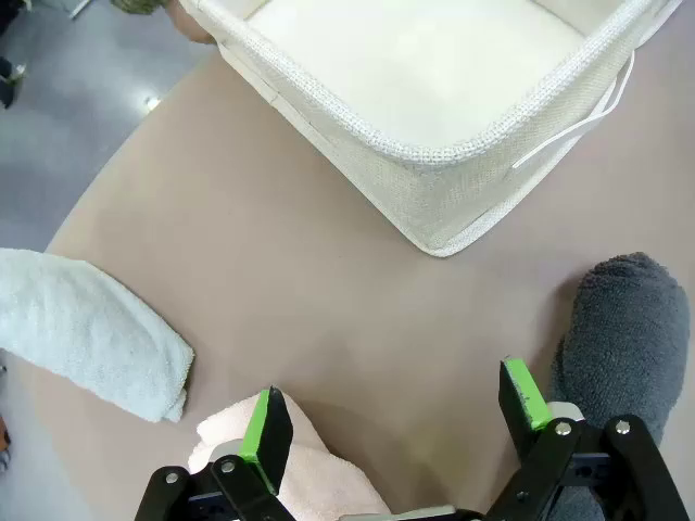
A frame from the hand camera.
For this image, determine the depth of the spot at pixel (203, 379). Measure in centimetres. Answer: 27.3 centimetres
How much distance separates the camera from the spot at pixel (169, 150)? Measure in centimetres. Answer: 30.3 centimetres
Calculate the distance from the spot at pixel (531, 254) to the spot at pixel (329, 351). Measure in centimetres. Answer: 14.4 centimetres
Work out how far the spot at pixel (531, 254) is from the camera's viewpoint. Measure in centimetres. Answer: 22.9 centimetres
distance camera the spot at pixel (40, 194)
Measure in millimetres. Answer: 1623 millimetres
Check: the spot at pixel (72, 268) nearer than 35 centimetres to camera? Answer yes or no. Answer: yes
